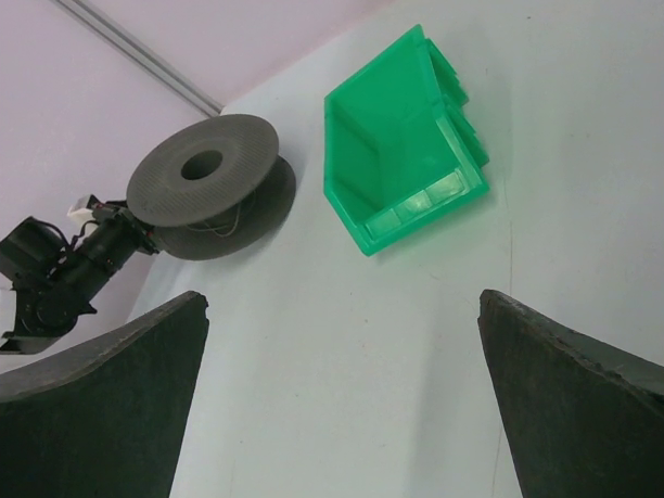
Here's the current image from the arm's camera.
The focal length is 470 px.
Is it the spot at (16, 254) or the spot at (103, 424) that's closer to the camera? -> spot at (103, 424)
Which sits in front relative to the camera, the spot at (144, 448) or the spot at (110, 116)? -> spot at (144, 448)
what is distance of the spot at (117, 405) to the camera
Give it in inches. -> 3.6
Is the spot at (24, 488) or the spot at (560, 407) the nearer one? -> spot at (24, 488)
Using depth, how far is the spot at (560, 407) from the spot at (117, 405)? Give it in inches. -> 3.5
